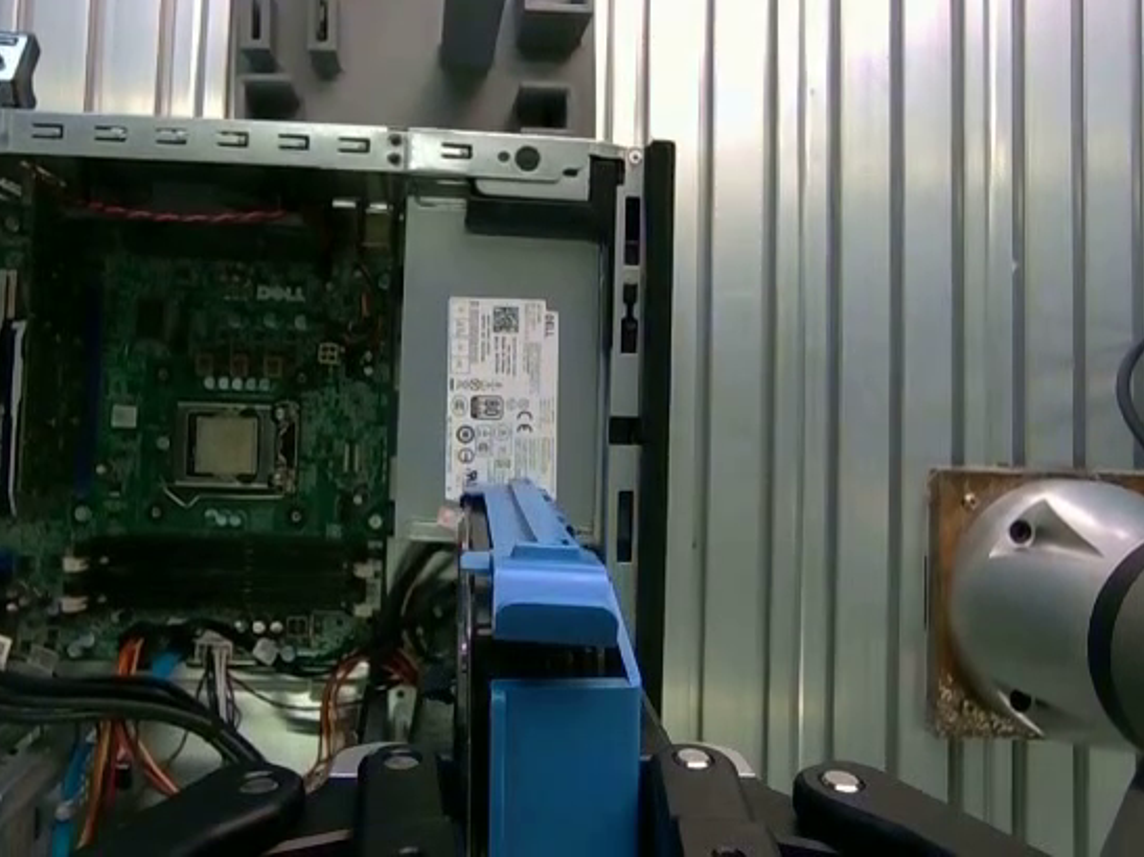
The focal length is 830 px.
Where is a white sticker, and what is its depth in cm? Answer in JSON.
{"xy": [502, 339], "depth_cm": 31.9}
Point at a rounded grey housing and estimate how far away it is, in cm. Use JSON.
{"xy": [1053, 596], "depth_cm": 42.1}
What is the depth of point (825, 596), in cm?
48.7
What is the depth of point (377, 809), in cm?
9.6
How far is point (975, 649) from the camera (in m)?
0.461
